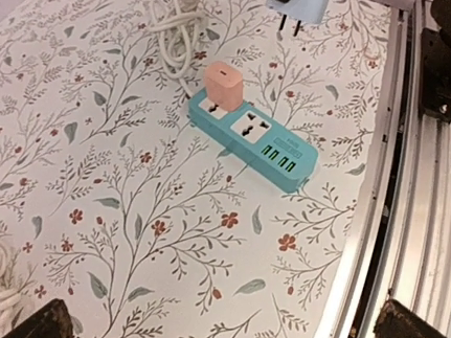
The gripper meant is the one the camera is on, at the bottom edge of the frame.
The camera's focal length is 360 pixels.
Along the approach vector, what's the offset from the TCP to the light blue plug located at (x=254, y=137) (millimetres)? Number only.
Answer:
286
sideways move needed to align with the light blue plug located at (x=254, y=137) (millimetres)?
Answer:
33 right
